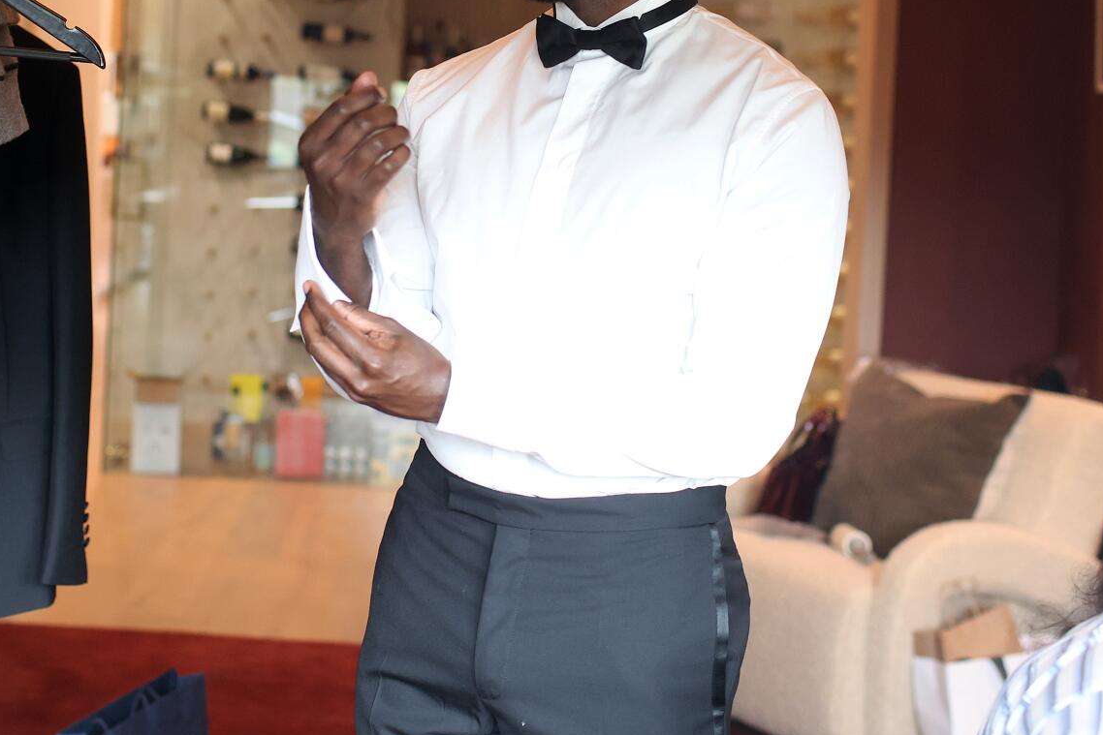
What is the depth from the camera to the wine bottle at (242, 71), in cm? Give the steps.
Edge pixels: (205, 68), (273, 76)
Actual span parallel to the image plane ≈ 28.0 cm
Apparent span = √((273 − 205)² + (76 − 68)²) = 68 px
Focal length ≈ 1490 px
Distance = focal length × actual span ÷ apparent span = 1490 × 28.0 ÷ 68 = 613.5 cm
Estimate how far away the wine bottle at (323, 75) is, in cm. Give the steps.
Edge pixels: (299, 67), (353, 81)
Actual span parallel to the image plane ≈ 23.3 cm
Apparent span = √((353 − 299)² + (81 − 67)²) = 56 px
Distance = focal length × actual span ÷ apparent span = 1490 × 23.3 ÷ 56 = 619.9 cm
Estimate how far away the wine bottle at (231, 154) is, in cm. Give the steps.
Edge pixels: (204, 154), (264, 154)
Actual span parallel to the image plane ≈ 24.8 cm
Apparent span = 264 − 204 = 60 px
Distance = focal length × actual span ÷ apparent span = 1490 × 24.8 ÷ 60 = 615.9 cm
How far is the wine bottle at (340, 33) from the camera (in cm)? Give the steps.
Edge pixels: (300, 30), (370, 38)
Actual span parallel to the image plane ≈ 29.6 cm
Apparent span = √((370 − 300)² + (38 − 30)²) = 70 px
Distance = focal length × actual span ÷ apparent span = 1490 × 29.6 ÷ 70 = 630.1 cm
